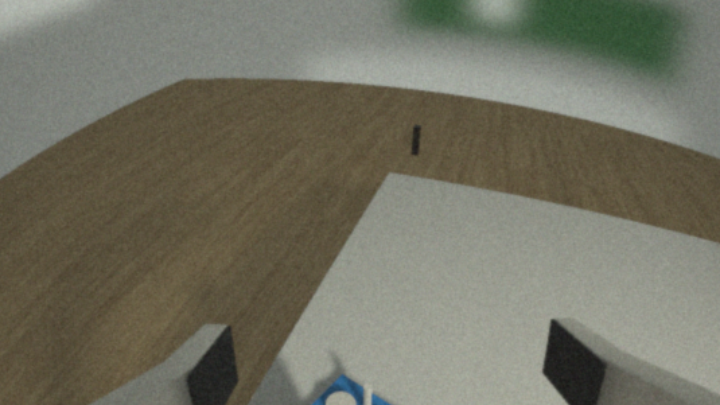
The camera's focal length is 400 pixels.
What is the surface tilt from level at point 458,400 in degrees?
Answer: 0 deg
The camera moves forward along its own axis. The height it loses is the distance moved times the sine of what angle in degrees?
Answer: 31 deg
